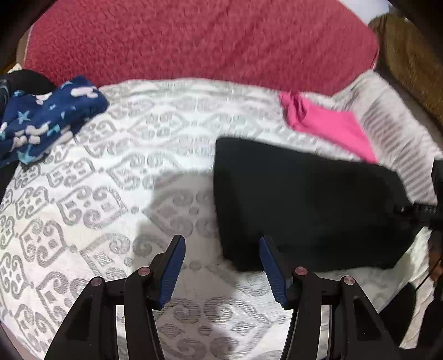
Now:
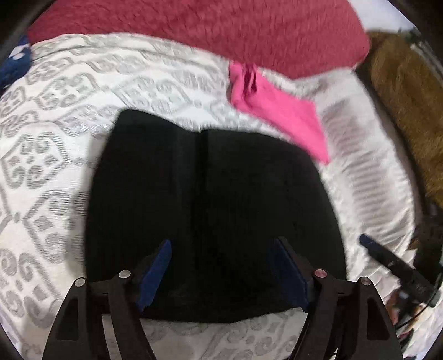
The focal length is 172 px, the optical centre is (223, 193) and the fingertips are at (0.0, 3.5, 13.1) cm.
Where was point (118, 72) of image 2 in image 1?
[197, 110]
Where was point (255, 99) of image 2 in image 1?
[307, 119]
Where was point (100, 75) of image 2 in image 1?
[185, 113]
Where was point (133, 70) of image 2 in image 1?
[209, 108]
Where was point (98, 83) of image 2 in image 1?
[187, 119]
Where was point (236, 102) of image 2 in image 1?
[294, 124]
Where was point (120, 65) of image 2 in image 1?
[198, 105]
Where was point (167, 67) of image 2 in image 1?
[234, 103]
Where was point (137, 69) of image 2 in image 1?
[212, 107]
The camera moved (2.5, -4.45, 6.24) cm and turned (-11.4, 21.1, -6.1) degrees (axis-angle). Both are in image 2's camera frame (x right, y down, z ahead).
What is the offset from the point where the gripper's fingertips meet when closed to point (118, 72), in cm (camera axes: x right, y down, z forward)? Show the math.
In image 1: (197, 110)
Lens distortion: too large to triangulate
Depth ~ 15.1 cm
Right of the camera ~ -13.9 cm
Down from the camera ~ -15.9 cm
Offset = (right, down, depth) - fingertips = (-13.9, -15.9, 15.1) - (0.0, 3.5, 13.1) = (-13.9, -19.4, 2.0) cm
If I closed now, would that point be between the fingertips? no
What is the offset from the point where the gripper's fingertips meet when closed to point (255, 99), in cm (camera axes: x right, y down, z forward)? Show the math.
In image 1: (307, 119)
Lens distortion: too large to triangulate
Depth ~ 25.4 cm
Right of the camera ~ 5.4 cm
Down from the camera ~ -15.8 cm
Offset = (right, down, depth) - fingertips = (5.4, -15.8, 25.4) - (0.0, 3.5, 13.1) = (5.4, -19.3, 12.3) cm
If I closed now, would that point be between the fingertips? no
